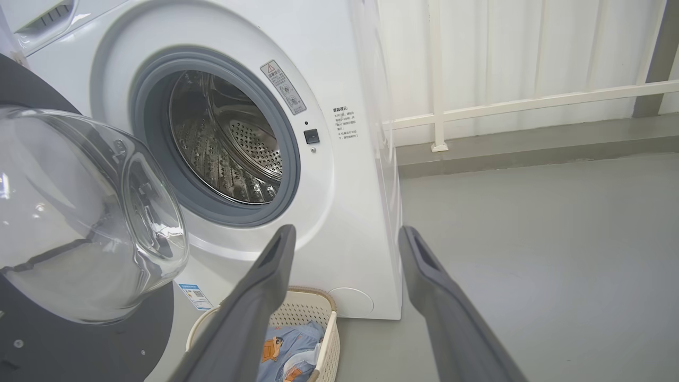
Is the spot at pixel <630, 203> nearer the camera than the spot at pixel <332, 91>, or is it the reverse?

the spot at pixel <332, 91>

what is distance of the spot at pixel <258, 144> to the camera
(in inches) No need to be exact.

~33 inches

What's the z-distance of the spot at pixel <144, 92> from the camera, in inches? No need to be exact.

~17 inches

